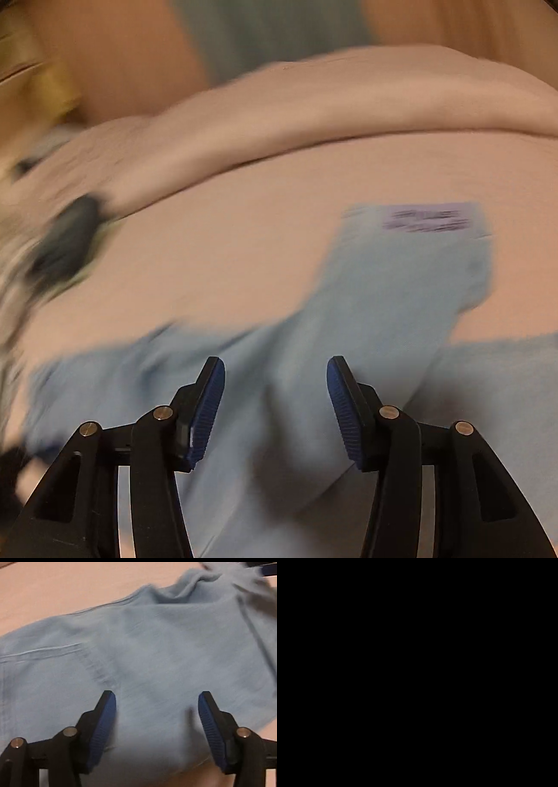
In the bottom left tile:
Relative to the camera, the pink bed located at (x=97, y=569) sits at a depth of 0.293 metres.
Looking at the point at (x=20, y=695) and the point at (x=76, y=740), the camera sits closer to the point at (x=76, y=740).
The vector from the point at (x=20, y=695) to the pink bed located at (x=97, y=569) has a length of 0.249 metres.
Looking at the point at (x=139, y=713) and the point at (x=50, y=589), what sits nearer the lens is the point at (x=139, y=713).
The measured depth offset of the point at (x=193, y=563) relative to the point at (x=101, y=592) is 0.060 metres.
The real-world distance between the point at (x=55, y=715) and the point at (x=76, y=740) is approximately 0.076 metres.
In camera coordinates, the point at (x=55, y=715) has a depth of 0.149 metres.
